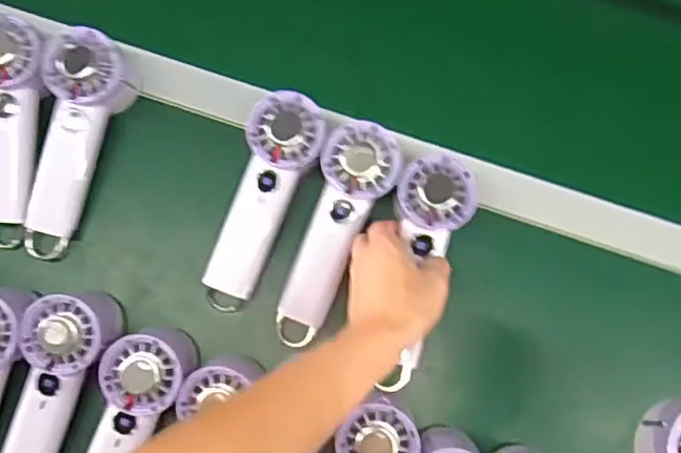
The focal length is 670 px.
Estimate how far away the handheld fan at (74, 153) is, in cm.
59.2
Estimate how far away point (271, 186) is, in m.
0.549
